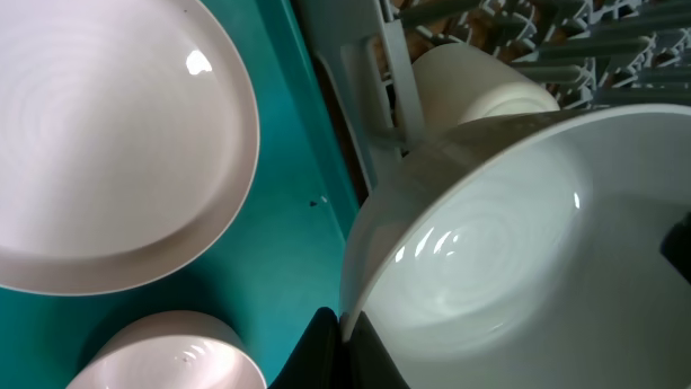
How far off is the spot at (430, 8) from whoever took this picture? approximately 21.4 centimeters
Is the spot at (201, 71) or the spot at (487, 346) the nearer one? the spot at (487, 346)
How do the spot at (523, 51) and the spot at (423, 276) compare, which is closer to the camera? the spot at (423, 276)
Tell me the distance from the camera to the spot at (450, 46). approximately 22.9 centimeters
